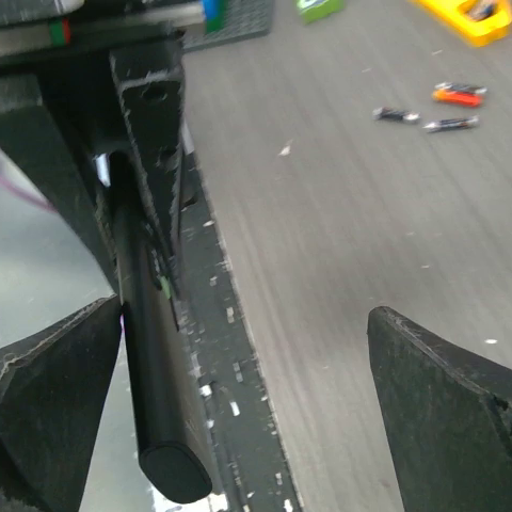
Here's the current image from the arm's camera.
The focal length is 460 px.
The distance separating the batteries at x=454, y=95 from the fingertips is 40 centimetres.
